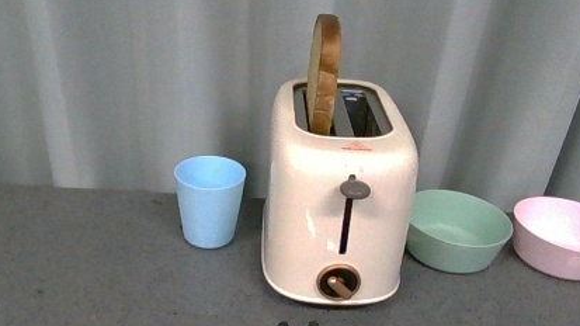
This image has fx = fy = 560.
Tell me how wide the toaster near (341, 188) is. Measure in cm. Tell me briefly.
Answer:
12.8 centimetres or so.
